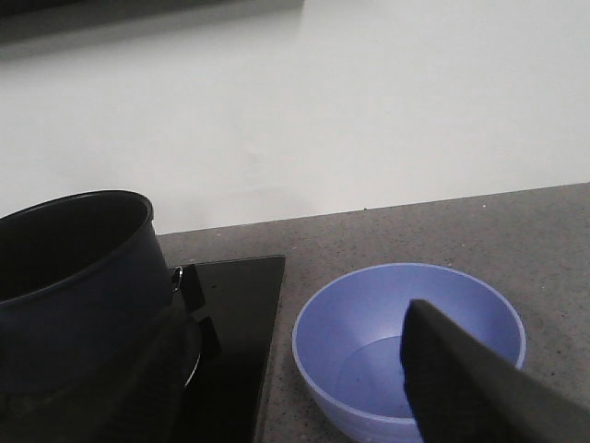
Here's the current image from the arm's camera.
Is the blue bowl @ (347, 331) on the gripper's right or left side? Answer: right
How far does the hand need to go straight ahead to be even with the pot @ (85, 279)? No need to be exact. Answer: approximately 16 centimeters
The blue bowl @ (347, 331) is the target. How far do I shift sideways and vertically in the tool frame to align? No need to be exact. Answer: right: 4 centimeters, then down: 15 centimeters
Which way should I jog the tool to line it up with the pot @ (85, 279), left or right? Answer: left
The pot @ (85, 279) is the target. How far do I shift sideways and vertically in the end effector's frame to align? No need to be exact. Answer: left: 14 centimeters, then down: 7 centimeters
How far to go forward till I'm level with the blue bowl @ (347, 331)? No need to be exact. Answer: approximately 21 centimeters
